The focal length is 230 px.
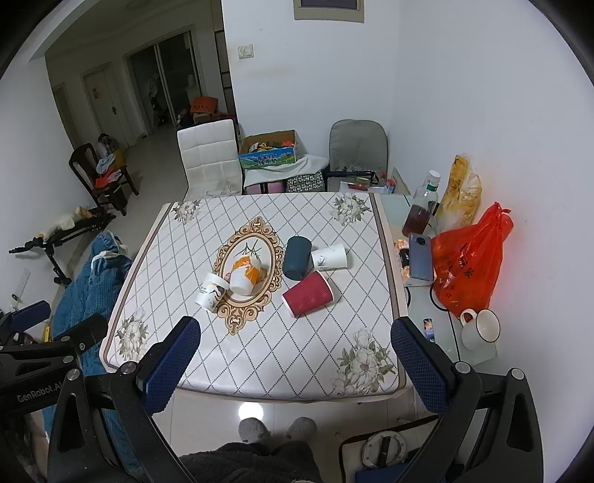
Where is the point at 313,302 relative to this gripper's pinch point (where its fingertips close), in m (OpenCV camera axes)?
(0.042, 0.086, 0.422)

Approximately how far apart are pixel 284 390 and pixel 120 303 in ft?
2.044

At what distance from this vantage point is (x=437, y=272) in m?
0.584

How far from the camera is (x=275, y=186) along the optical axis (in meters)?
1.445

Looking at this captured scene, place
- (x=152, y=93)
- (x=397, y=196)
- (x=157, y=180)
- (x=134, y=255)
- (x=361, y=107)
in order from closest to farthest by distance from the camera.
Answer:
(x=397, y=196)
(x=361, y=107)
(x=134, y=255)
(x=157, y=180)
(x=152, y=93)

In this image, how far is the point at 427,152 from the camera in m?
0.875

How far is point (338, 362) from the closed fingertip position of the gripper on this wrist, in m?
0.455

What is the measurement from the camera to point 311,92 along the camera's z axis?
1.192m

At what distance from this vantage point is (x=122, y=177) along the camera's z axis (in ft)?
7.096

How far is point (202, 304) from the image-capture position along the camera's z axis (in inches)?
22.18

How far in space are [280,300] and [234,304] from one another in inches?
5.12

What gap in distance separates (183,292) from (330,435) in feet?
3.425

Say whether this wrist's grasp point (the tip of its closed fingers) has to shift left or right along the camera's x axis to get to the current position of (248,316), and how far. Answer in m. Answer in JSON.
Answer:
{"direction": "left", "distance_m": 0.129}

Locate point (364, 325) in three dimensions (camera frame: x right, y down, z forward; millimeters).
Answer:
(181, 192, 563)

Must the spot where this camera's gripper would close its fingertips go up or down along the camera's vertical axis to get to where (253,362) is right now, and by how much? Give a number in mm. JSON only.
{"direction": "down", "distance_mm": 237}

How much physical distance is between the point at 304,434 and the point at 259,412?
11.16 inches

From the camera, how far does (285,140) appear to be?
1.426 m

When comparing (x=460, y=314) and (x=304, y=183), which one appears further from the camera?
(x=304, y=183)

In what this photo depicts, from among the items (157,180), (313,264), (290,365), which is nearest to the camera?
(290,365)

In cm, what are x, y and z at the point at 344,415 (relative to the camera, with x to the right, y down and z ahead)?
(26.7, 88.3, 98.7)

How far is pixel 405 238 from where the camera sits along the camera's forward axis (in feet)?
2.443

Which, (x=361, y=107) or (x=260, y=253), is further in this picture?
(x=361, y=107)

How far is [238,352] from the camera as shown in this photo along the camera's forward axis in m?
0.531

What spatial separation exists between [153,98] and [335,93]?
4911 mm

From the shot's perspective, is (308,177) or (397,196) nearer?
(397,196)

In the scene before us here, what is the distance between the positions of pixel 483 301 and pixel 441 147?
64.9 cm

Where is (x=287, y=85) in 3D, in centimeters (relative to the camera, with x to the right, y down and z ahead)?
(-4.9, -105.8, 115.7)
